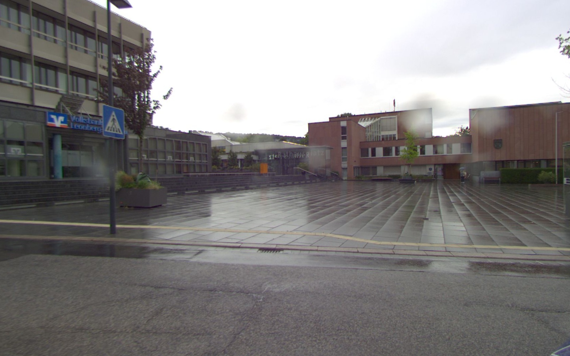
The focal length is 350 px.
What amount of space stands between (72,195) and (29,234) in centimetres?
729

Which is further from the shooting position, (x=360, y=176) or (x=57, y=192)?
(x=360, y=176)

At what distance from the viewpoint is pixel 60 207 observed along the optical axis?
1395 cm

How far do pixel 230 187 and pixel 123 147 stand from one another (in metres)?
8.52

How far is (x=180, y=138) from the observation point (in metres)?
31.5

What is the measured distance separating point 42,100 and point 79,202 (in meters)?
13.9

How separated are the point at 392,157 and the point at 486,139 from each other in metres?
15.9

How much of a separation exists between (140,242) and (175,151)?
24353 mm

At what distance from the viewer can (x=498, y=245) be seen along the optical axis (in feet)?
26.4

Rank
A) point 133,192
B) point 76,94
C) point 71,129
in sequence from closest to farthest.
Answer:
point 133,192, point 71,129, point 76,94

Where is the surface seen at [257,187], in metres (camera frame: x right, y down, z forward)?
(-2.27, 0.72, 29.08)

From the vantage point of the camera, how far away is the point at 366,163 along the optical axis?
6293cm

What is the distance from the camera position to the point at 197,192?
22.3m

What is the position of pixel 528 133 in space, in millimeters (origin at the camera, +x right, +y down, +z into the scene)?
(31070, -5463, 45891)

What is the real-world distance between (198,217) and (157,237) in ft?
9.70

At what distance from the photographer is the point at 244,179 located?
99.9 feet

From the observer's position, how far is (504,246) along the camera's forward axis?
26.0 feet

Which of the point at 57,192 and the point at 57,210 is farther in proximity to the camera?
the point at 57,192

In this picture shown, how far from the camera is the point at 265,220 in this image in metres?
11.1

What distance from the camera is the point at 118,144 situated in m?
25.9

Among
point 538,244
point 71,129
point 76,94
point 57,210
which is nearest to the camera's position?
point 538,244

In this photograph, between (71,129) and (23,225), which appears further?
(71,129)

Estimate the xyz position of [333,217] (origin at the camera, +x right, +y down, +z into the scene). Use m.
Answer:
(1.65, 1.30, 12.01)
